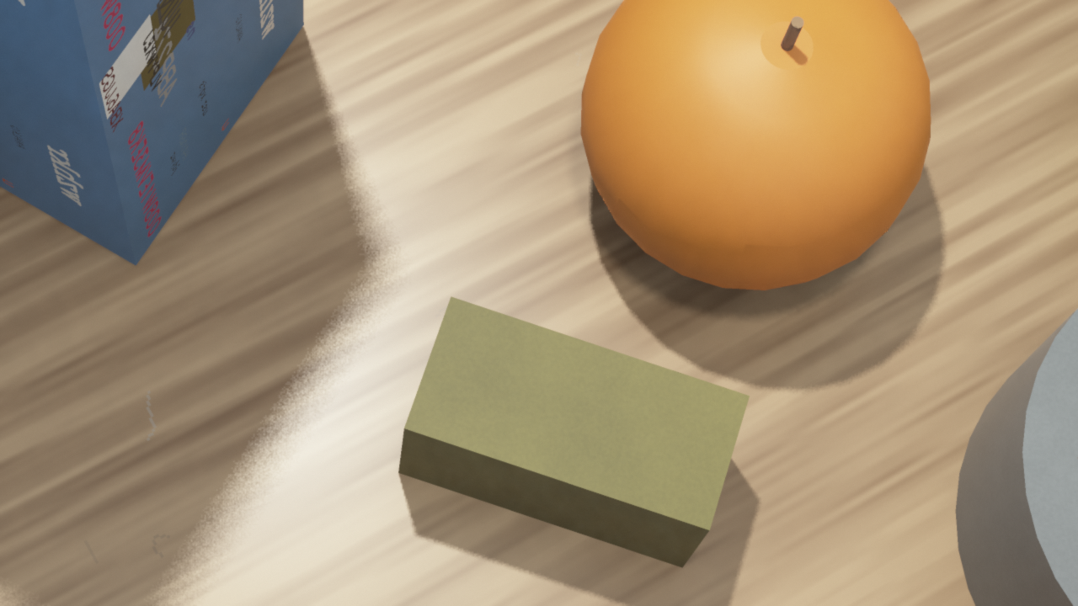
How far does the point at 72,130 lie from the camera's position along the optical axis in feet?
1.355

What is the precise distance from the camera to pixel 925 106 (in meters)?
0.446

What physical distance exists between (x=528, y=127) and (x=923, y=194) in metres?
0.091

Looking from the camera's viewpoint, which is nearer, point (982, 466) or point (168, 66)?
point (168, 66)

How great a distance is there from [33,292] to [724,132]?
0.154 meters

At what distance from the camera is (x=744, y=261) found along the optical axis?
17.38 inches

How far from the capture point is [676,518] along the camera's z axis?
42.9 cm

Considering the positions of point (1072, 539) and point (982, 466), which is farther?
point (982, 466)

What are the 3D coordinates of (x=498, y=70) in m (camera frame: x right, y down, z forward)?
(-0.009, -0.053, 0.496)

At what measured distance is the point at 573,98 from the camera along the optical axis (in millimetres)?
495

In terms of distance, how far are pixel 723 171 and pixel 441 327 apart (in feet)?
0.211

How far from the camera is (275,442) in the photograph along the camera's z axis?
462mm

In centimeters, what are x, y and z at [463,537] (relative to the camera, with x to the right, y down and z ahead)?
(-1.6, 4.9, 45.9)

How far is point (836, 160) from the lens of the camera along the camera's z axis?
429 mm

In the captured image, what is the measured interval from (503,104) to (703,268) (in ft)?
0.236

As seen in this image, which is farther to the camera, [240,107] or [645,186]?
[240,107]

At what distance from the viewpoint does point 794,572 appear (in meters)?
0.464

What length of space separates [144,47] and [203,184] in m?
0.083

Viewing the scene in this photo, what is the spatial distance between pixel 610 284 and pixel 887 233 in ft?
0.212

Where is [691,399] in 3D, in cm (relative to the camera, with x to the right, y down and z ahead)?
(3.1, 1.9, 43.8)

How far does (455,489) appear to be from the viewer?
461 millimetres
